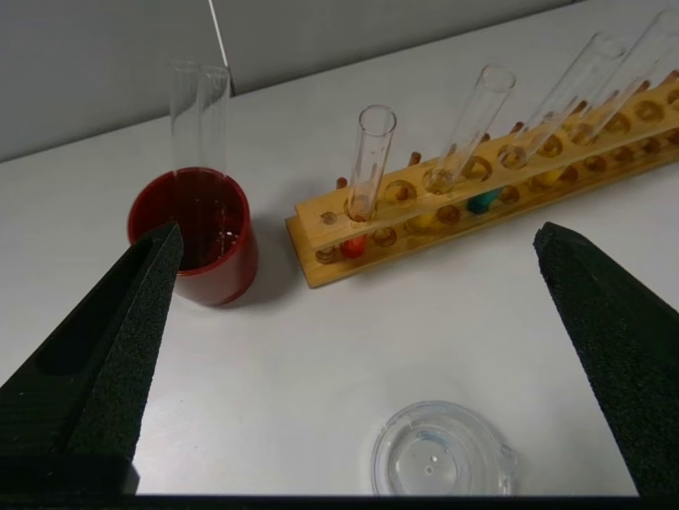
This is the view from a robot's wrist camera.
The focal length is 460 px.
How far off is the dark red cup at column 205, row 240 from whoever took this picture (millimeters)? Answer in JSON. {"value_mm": 357}
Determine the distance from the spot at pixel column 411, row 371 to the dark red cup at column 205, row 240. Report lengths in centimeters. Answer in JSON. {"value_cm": 19.1}
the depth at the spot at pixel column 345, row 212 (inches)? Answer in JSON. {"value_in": 12.2}
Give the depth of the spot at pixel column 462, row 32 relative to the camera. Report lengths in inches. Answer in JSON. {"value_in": 19.8}
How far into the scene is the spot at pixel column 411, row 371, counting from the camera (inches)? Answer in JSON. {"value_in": 14.1}
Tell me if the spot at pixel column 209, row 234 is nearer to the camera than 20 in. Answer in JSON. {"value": true}
